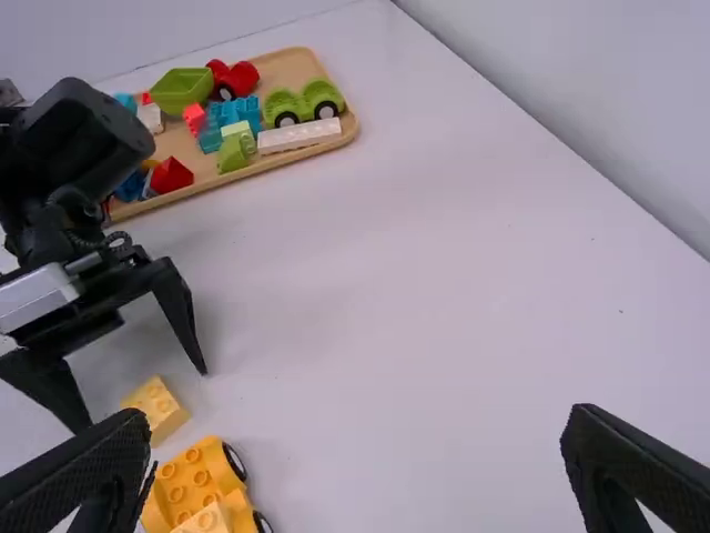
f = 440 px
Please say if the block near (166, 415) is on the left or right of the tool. Left
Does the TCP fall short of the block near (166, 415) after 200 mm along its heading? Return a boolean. False
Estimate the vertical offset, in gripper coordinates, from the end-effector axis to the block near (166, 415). 145 mm down
